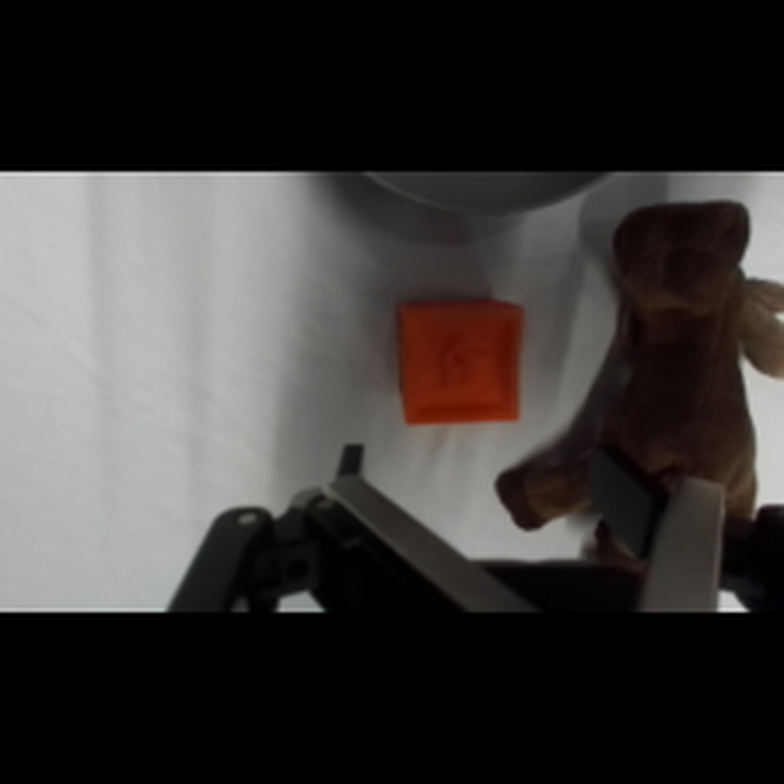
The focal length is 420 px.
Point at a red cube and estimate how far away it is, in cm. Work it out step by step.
Pixel: (460, 362)
Opposite edges: (459, 303), (463, 422)
Span in pixels = √((463 − 459)² + (422 − 303)²) = 119 px
True span ≈ 5.5 cm
Distance = focal length × true span / span in pixels = 420 × 5.5 / 119 = 19.4 cm
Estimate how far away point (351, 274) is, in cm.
23.4
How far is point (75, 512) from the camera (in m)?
0.27
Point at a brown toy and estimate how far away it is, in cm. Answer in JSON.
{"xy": [673, 351], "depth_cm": 20.5}
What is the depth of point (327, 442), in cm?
25.9
